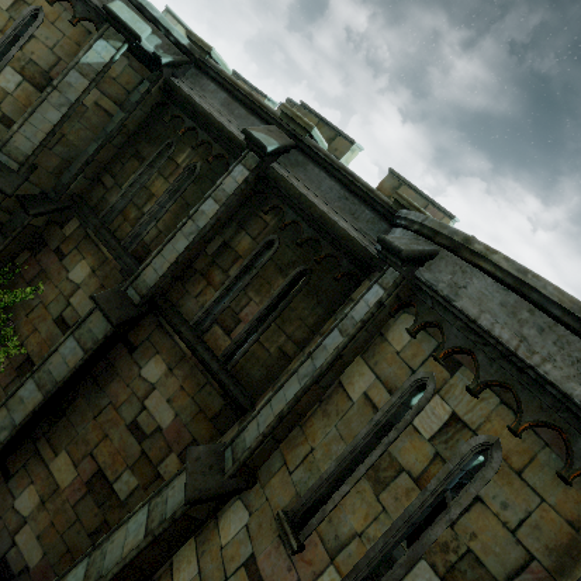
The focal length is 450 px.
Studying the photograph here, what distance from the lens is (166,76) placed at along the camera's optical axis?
10.4m

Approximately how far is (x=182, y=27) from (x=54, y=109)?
10.4m

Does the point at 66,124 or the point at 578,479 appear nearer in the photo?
the point at 578,479

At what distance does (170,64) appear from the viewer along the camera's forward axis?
33.3ft

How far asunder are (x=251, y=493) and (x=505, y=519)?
11.4 ft

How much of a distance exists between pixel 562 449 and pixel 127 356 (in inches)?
321

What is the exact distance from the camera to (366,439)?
5648 millimetres

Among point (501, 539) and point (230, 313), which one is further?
point (230, 313)

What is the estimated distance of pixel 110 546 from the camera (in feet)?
23.9

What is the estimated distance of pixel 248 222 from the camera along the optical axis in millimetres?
9433

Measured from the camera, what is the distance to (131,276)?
10.2 meters

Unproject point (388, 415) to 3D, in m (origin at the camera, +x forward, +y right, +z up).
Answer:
(5.58, 1.24, -1.52)

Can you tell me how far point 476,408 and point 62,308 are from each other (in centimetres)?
915

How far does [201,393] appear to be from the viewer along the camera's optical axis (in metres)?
9.15

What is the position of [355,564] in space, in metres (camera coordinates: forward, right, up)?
(5.12, 0.74, -2.96)

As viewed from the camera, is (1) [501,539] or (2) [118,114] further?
(2) [118,114]

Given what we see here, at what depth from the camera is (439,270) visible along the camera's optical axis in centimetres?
577

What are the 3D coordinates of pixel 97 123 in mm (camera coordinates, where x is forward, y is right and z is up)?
(10715, -4420, 3940)

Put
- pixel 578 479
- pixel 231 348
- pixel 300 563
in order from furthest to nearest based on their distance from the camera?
1. pixel 231 348
2. pixel 300 563
3. pixel 578 479

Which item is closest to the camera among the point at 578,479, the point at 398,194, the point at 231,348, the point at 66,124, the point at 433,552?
the point at 578,479

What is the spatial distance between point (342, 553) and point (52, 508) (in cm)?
682

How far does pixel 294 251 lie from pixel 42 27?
7.36 m

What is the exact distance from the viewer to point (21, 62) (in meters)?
10.1
